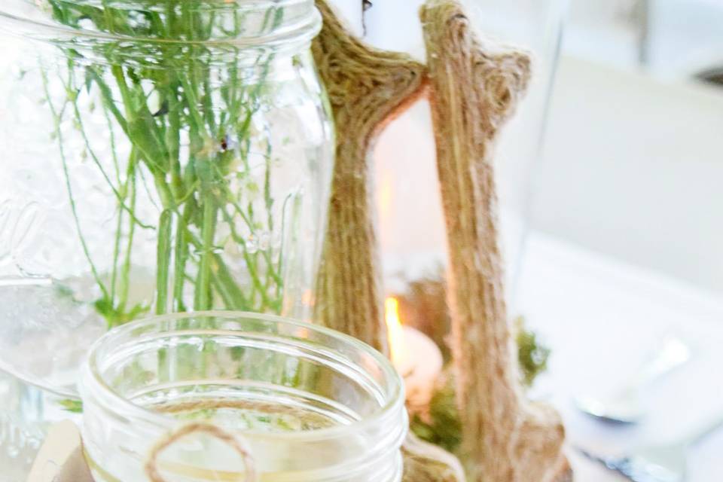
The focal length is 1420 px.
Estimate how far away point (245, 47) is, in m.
0.376
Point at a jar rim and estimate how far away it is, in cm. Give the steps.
Location: (171, 421)
Edges: (85, 362), (404, 389)
Span in the image = √((404 - 85)² + (389 - 362)²) = 320 px
Actual span ≈ 7.7 cm
Depth = focal length · actual span / span in the image = 1420 · 7.7 / 320 = 34.2 cm
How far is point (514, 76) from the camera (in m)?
0.435
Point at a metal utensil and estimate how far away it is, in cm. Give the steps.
Location: (632, 389)
Edges: (594, 416), (687, 346)
Span in the image = √((687 - 594)² + (416 - 346)²) = 116 px
Actual span ≈ 4.6 cm
Depth = focal length · actual span / span in the image = 1420 · 4.6 / 116 = 56.3 cm
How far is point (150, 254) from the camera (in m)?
0.390
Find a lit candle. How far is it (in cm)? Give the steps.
Location: (413, 358)
Edges: (392, 297), (428, 404)
Span in the image = √((428 - 392)² + (404 - 297)²) = 113 px
Actual span ≈ 3.9 cm
Depth = focal length · actual span / span in the image = 1420 · 3.9 / 113 = 49.0 cm
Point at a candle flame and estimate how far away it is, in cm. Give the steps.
Location: (395, 331)
Edges: (390, 297), (399, 365)
Span in the image = √((399 - 390)² + (365 - 297)²) = 69 px
Actual span ≈ 2.4 cm
Depth = focal length · actual span / span in the image = 1420 · 2.4 / 69 = 49.4 cm
